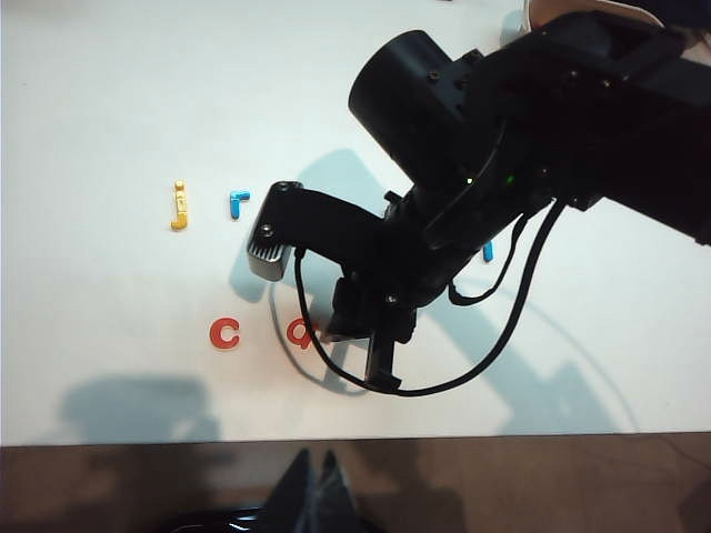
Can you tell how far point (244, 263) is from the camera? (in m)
around 0.421 metres
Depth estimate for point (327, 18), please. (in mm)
around 523 millimetres
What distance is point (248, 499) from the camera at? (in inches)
around 40.0 inches
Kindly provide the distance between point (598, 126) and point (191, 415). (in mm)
around 327 millimetres
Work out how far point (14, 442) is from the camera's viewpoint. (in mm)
around 342 millimetres
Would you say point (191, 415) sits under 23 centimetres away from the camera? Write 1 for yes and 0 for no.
0
